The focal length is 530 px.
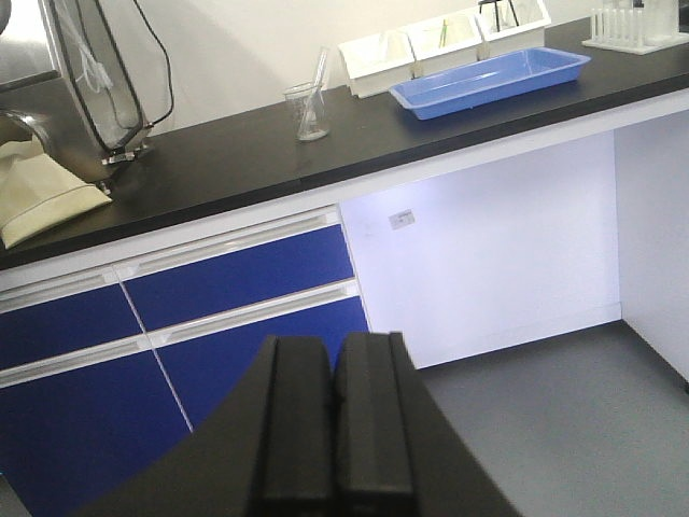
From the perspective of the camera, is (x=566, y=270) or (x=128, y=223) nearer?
(x=128, y=223)

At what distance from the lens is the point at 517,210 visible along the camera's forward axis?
1.30 metres

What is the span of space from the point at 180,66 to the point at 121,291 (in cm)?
79.7

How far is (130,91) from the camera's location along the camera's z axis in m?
1.34

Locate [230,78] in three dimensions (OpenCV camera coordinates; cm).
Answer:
(-28.5, -44.2, 149.0)

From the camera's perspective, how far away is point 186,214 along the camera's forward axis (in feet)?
2.83

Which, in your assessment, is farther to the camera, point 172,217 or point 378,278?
point 378,278

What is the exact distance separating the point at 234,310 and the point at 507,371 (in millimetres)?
808

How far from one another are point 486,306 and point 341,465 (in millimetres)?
1395

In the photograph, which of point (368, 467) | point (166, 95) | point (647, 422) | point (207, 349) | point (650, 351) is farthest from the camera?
point (166, 95)

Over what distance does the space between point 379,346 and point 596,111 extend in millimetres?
860

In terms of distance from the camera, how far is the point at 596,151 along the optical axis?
4.129 feet

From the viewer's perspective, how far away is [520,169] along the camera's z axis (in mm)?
1262

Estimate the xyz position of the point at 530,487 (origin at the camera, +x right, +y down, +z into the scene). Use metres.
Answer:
(0.403, 0.513, 1.098)

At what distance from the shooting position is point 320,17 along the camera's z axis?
4.735 feet

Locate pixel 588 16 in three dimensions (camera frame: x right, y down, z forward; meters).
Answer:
(0.706, -0.608, 1.485)

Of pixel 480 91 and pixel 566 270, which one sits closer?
pixel 480 91

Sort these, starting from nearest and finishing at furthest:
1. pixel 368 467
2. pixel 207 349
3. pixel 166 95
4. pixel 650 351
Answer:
pixel 368 467
pixel 207 349
pixel 650 351
pixel 166 95

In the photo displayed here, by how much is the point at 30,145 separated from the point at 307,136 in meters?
0.50

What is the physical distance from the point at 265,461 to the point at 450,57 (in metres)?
1.28

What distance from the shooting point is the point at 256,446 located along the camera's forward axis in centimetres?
7.6

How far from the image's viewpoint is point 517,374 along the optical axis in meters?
1.38

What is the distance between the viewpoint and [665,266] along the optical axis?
1174mm
